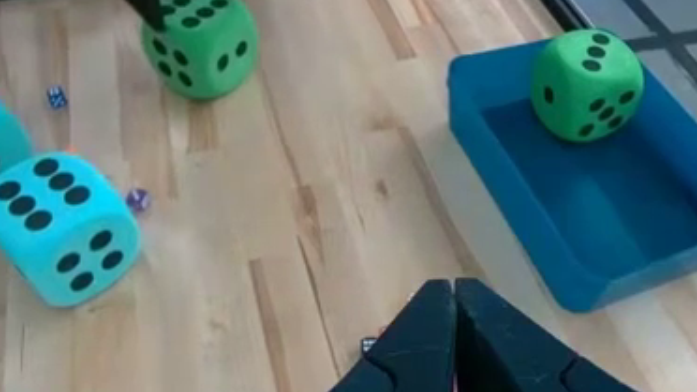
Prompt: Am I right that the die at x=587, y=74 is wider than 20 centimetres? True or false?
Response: False.

